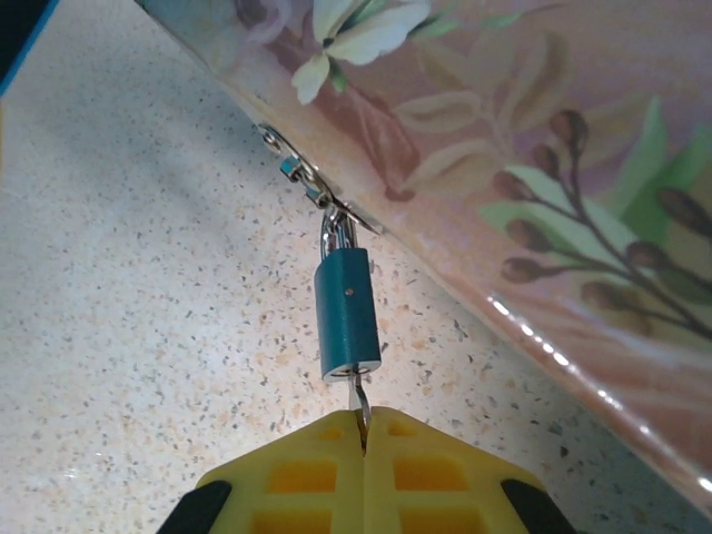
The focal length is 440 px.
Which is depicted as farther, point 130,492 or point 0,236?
point 0,236

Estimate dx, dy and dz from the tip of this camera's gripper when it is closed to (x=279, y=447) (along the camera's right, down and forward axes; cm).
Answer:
(-1.5, -0.5, -1.9)

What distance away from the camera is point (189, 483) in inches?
6.78

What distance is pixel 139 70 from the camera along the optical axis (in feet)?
1.01

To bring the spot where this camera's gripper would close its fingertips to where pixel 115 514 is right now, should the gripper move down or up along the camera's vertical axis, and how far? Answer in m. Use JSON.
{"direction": "down", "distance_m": 0.072}

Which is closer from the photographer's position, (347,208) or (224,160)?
(347,208)

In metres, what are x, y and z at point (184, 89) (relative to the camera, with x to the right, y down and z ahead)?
(-0.107, -0.112, 0.266)

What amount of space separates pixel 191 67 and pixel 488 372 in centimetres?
25.4

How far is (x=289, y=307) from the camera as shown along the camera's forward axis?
0.17 metres

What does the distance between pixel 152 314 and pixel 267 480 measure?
174mm

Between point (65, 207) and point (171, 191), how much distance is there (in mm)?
125

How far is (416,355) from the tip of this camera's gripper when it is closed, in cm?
4.9

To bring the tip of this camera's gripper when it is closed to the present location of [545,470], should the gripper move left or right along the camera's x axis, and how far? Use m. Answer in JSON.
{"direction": "right", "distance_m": 0.047}

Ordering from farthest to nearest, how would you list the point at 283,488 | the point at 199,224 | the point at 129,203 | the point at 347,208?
the point at 129,203, the point at 199,224, the point at 347,208, the point at 283,488

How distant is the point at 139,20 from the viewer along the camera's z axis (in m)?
0.33

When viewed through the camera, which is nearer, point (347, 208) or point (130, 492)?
point (347, 208)

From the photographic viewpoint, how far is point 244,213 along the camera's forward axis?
0.20m

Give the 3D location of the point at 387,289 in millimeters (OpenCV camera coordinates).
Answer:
(10, 6, 151)

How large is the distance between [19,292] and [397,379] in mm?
302

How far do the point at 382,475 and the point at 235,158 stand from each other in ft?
0.62

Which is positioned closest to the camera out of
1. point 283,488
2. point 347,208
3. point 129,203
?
point 283,488

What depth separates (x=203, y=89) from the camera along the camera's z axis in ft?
0.83

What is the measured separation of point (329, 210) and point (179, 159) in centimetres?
18.3

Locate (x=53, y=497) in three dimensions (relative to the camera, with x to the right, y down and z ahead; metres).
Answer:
(-0.151, 0.113, 0.215)

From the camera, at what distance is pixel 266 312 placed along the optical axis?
0.581 ft

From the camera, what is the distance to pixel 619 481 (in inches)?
4.05

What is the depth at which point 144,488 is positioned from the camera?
0.605 ft
